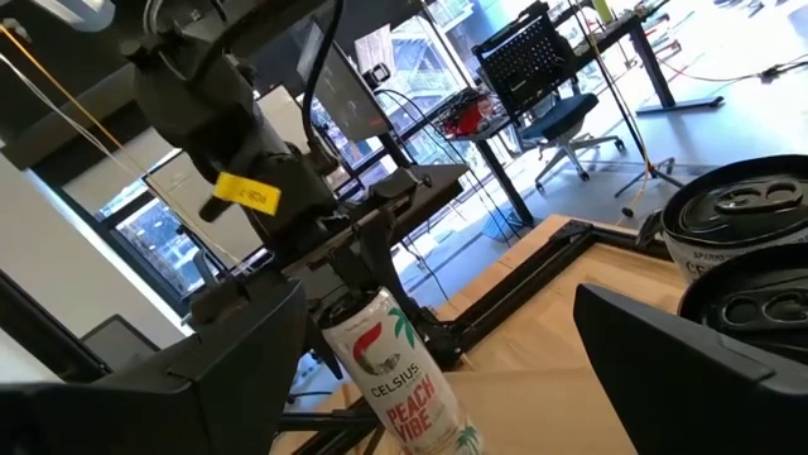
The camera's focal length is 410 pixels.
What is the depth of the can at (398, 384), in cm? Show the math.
Real span ≈ 5.5 cm
Opposite edges: (370, 404), (434, 361)
Apparent span = sqrt((434 - 370)^2 + (404 - 361)^2) = 77 px
Depth = focal length * real span / apparent span = 410 * 5.5 / 77 = 29.3 cm
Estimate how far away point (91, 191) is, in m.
2.97
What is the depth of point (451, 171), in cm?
115.5
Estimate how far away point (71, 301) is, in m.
2.78
